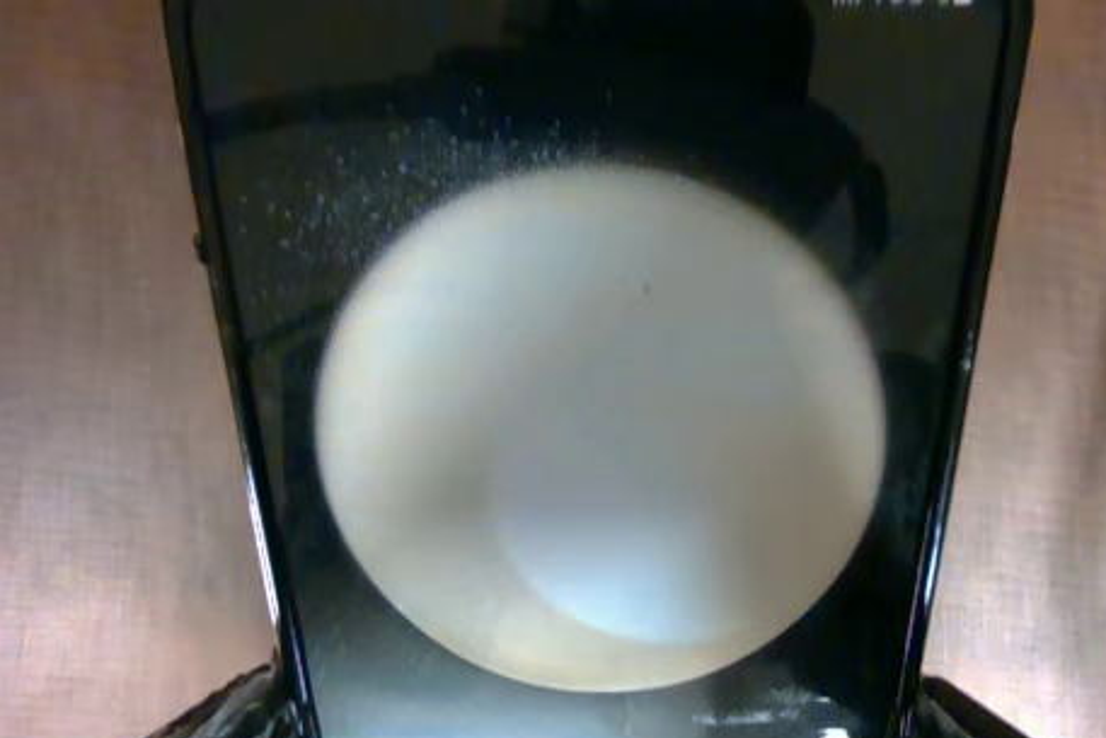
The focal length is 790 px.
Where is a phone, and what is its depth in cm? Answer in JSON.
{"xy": [826, 105], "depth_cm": 7.0}
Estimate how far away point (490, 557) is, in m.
0.08
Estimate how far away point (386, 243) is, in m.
0.07
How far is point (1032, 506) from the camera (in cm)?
9.4
